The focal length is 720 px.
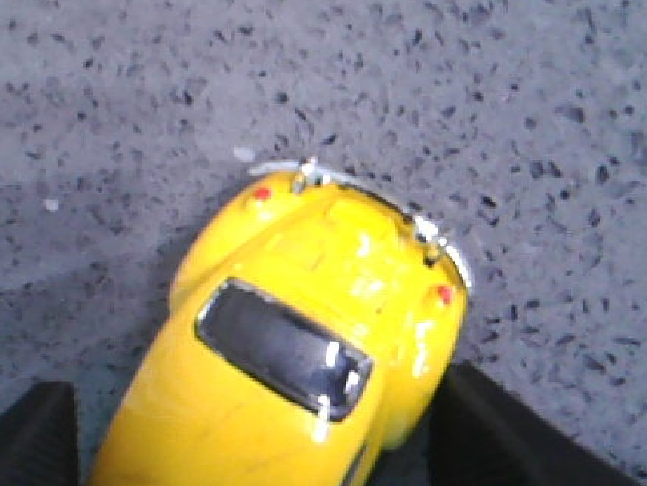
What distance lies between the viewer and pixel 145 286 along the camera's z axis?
0.513ft

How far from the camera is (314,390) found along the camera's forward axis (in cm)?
10.5

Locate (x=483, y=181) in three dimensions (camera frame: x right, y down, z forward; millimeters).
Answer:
(29, -11, 133)

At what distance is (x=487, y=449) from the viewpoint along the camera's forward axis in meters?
0.096

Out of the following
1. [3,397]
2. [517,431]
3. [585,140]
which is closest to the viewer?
[517,431]

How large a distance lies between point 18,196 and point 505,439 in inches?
4.71

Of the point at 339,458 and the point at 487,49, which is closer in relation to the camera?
the point at 339,458

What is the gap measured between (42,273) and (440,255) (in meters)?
0.094

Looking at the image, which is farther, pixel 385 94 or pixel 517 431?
pixel 385 94

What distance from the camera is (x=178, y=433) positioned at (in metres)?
0.104

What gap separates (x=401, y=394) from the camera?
0.373ft

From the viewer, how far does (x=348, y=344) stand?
108 millimetres

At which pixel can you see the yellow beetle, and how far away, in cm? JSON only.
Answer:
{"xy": [271, 427], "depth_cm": 10.3}

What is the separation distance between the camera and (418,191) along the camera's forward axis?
13.6 cm

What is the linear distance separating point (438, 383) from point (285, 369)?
0.026 meters

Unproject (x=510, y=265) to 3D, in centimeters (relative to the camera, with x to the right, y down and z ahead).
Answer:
(3.4, 0.4, 13.4)

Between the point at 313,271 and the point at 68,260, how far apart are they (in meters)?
0.075

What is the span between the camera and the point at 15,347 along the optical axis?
0.555 ft
